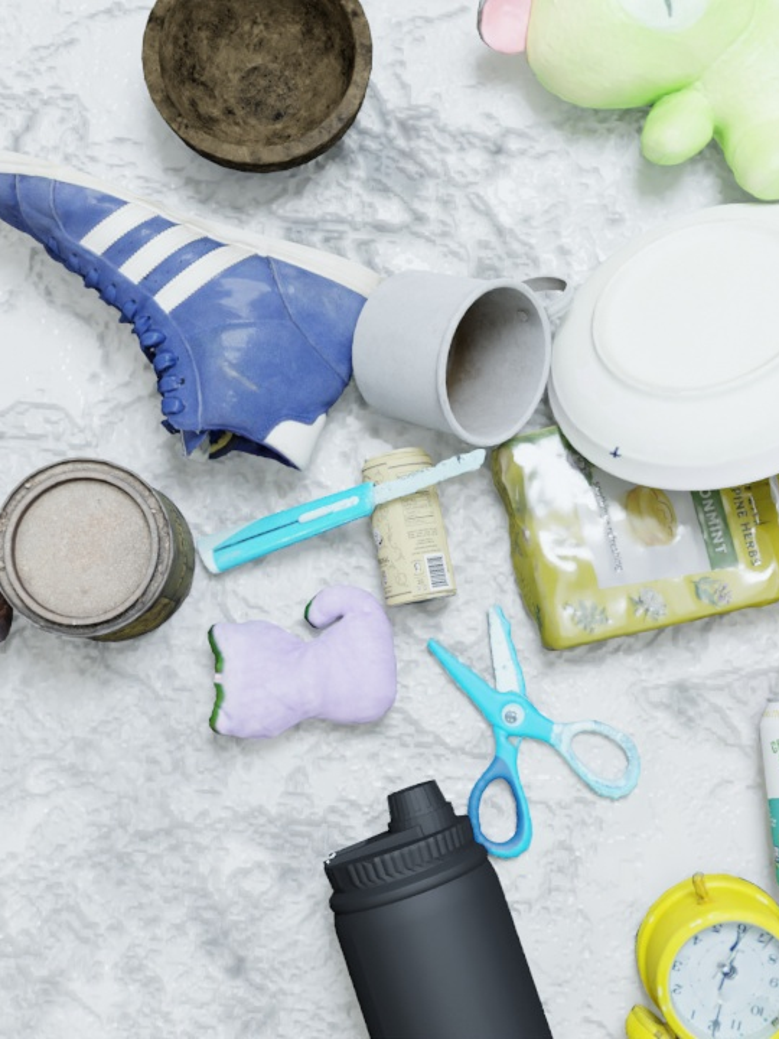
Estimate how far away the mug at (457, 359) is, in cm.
68.7
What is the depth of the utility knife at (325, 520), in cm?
68.9
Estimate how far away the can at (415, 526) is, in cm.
70.3
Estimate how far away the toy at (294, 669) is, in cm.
69.7
